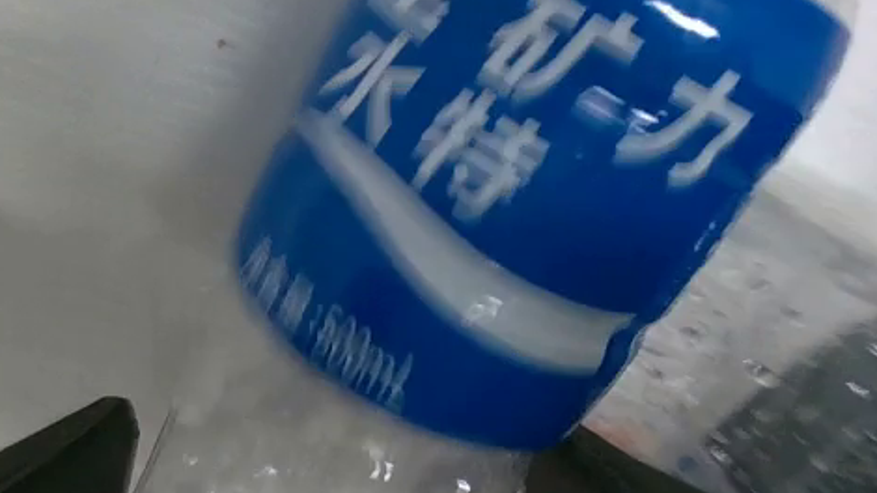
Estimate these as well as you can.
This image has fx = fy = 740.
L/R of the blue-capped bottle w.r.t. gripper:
right
